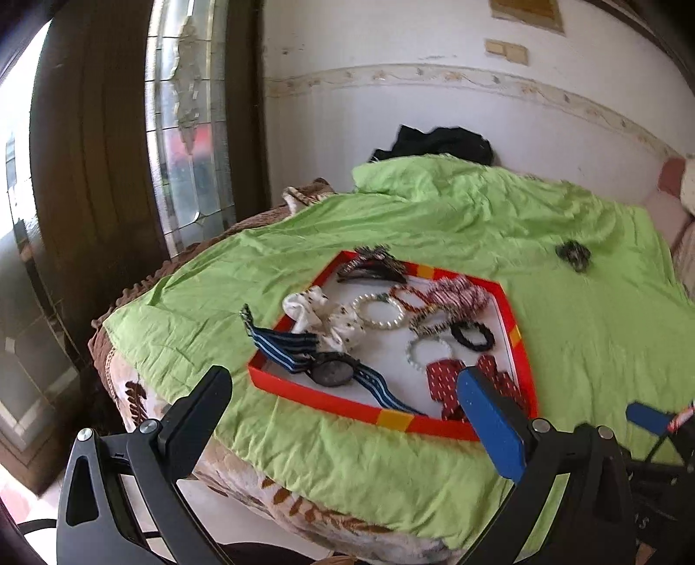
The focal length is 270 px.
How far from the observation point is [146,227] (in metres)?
0.676

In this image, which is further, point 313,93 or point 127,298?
point 313,93

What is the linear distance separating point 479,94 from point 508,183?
1.446 feet

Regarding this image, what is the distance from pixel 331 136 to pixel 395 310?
99.9 centimetres

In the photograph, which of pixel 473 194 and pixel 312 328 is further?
pixel 473 194

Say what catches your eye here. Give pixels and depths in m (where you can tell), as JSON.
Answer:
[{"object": "striped-strap watch", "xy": [332, 372], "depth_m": 0.228}, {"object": "pearl bracelet", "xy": [382, 311]}, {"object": "red-rimmed tray", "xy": [330, 402], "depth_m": 0.205}, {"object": "stained-glass door", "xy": [187, 131]}]

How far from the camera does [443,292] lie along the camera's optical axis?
0.336m

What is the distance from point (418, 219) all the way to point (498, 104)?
663 mm

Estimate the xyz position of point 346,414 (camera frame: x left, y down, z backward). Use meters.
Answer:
(0.000, 0.104, -0.207)

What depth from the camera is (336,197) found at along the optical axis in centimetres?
69.9

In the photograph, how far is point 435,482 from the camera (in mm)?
159

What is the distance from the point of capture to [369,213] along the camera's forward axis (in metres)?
0.647

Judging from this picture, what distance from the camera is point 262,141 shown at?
41.26 inches

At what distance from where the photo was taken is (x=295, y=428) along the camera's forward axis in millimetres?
201

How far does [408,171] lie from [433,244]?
0.987ft

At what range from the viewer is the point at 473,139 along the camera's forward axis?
750 millimetres

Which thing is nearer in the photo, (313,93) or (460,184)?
(460,184)

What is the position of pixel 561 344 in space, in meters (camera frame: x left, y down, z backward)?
(-0.306, 0.077, -0.281)
